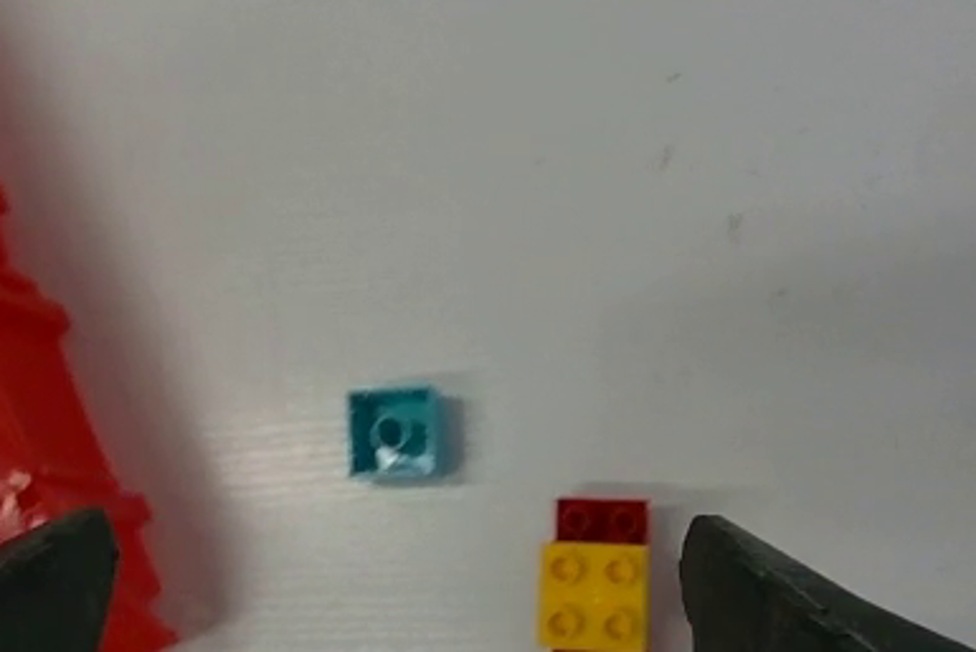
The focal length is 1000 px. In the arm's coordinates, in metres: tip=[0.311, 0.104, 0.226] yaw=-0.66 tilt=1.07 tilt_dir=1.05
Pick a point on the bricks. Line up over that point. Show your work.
Bricks: pixel (594, 592)
Spot straight below the gripper: (559, 564)
Offset right in the image ≈ 0.010 m
Offset up in the image ≈ -0.008 m
Image right, in the arm's axes = (cos(yaw), sin(yaw)) = (cos(-0.66), sin(-0.66)) = (0.790, -0.613)
Image up, in the arm's axes = (-sin(yaw), cos(yaw)) = (0.613, 0.790)
Move = offset right · image right + offset up · image up = 0.010 · (0.790, -0.613) + (-0.008) · (0.613, 0.790) = (0.003, -0.012) m
Target = tip + move = (0.311, 0.104) + (0.003, -0.012) = (0.314, 0.092) m
Length of the move = √(0.003² + (-0.012)²) = 0.012 m
Lined up before moving (within 0.02 m)? 0.012 < 0.02, so yes
